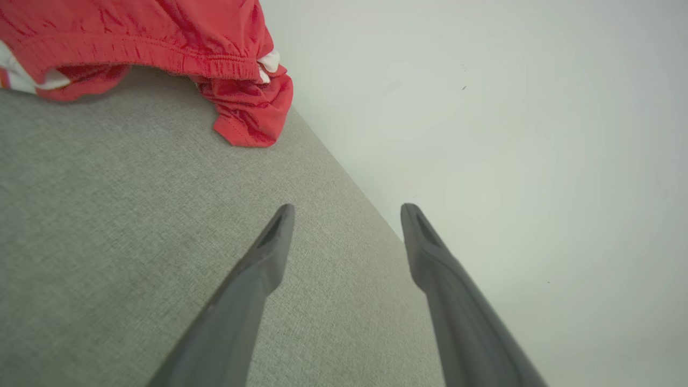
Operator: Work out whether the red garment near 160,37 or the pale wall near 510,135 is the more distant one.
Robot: the pale wall
